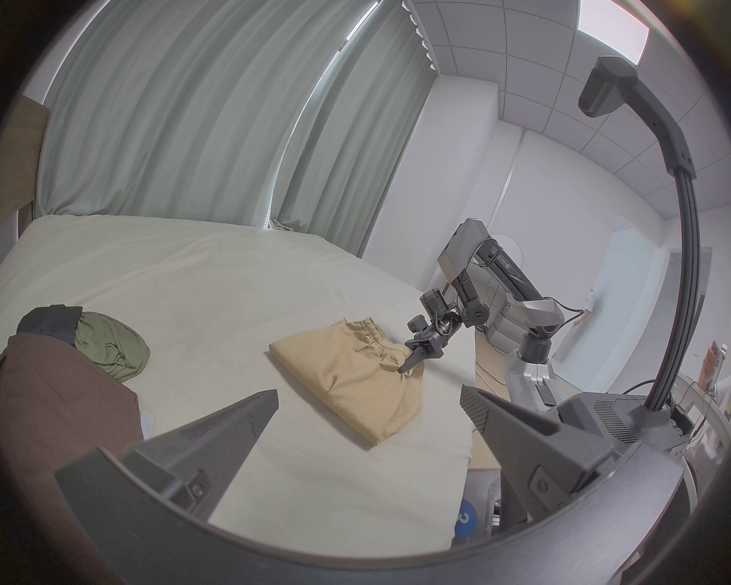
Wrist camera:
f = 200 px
the point at x=514, y=354 distance from viewpoint: 0.452 m
the point at x=392, y=447 distance from viewpoint: 0.253 m
the point at x=376, y=250 distance from viewpoint: 2.349 m
the point at x=338, y=357 distance from viewpoint: 0.346 m
the point at x=289, y=382 distance from viewpoint: 0.296 m
